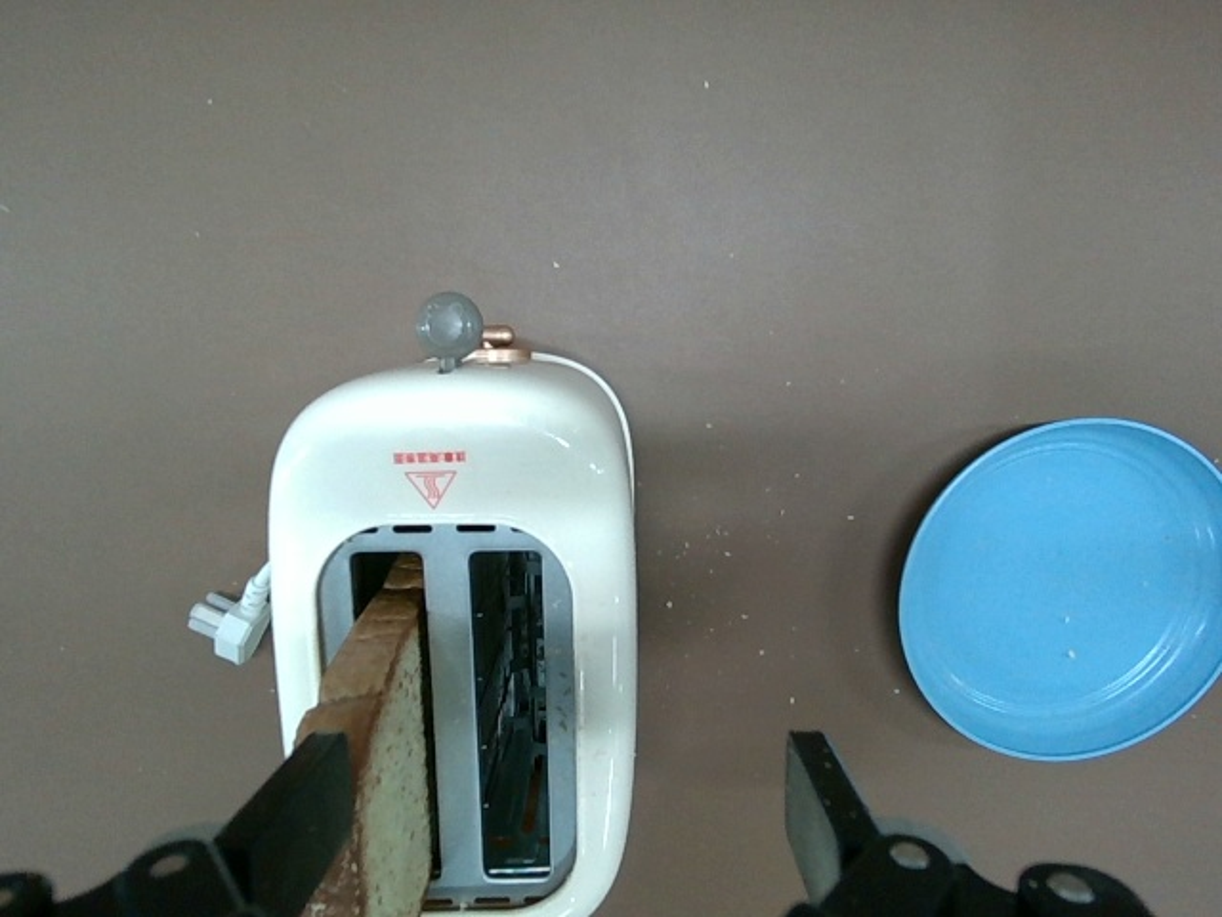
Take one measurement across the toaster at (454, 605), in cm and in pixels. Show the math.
Actual size: about 12.7 cm
Opposite edges: (273, 605), (634, 605)
Size in the image = 634 - 273 = 361 px
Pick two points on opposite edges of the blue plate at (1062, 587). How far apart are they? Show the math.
Actual size: about 19.6 cm
Opposite edges: (1060, 423), (1060, 759)
Size in the image = 759 - 423 = 336 px
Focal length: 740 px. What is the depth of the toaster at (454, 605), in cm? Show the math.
Distance from the camera = focal length * actual size / size in the image = 740 * 12.7 / 361 = 26.0 cm
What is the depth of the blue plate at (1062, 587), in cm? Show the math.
Distance from the camera = focal length * actual size / size in the image = 740 * 19.6 / 336 = 43.2 cm
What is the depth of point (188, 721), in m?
0.435
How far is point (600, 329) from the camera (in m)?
0.400
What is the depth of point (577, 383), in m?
0.319
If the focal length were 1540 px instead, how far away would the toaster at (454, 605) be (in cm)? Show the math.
Distance from the camera = focal length * actual size / size in the image = 1540 * 12.7 / 361 = 54.2 cm
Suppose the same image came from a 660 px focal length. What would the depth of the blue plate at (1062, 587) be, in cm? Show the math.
Distance from the camera = focal length * actual size / size in the image = 660 * 19.6 / 336 = 38.5 cm
